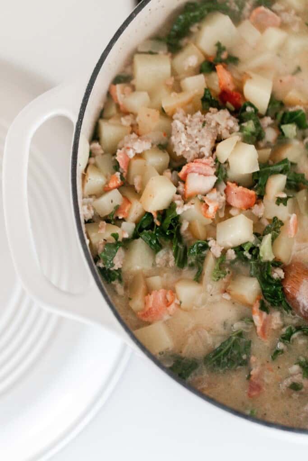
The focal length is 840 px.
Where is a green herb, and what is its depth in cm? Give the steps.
Pixel: (230, 353)
Opposite edges: (208, 367), (250, 341)
Size in pixels = √((250 - 208)² + (367 - 341)²) = 49 px
Physical size ≈ 2.8 cm
Depth = focal length · physical size / size in pixels = 840 · 2.8 / 49 = 48.0 cm
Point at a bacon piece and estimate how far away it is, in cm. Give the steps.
Pixel: (158, 305)
Opposite edges: (140, 318), (174, 293)
Size in pixels = √((174 - 140)² + (318 - 293)²) = 42 px
Physical size ≈ 2.4 cm
Depth = focal length · physical size / size in pixels = 840 · 2.4 / 42 = 48.0 cm
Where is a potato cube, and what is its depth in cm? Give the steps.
Pixel: (216, 33)
Opposite edges: (198, 47), (231, 20)
Size in pixels = √((231 - 198)² + (47 - 20)²) = 43 px
Physical size ≈ 2.5 cm
Depth = focal length · physical size / size in pixels = 840 · 2.5 / 43 = 48.8 cm
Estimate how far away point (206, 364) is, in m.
0.481
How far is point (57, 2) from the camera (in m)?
0.516
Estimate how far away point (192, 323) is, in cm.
48.0
